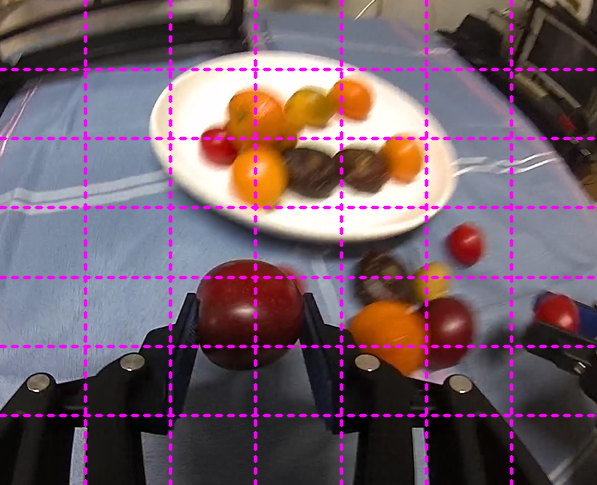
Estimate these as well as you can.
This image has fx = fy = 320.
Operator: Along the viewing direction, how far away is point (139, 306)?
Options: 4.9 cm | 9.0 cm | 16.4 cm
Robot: 16.4 cm
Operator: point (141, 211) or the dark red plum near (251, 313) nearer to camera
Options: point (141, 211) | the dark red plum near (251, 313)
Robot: the dark red plum near (251, 313)
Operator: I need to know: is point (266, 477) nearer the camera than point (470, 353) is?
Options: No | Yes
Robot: Yes
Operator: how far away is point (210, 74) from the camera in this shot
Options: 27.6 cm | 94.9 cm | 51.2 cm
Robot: 27.6 cm
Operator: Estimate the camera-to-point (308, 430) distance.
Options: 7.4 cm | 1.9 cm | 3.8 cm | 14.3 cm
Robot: 14.3 cm
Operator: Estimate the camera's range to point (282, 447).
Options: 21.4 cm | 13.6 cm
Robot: 13.6 cm
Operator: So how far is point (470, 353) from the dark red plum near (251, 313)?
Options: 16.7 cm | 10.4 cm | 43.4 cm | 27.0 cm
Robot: 16.7 cm
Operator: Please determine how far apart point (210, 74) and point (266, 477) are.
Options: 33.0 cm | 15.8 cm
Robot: 33.0 cm
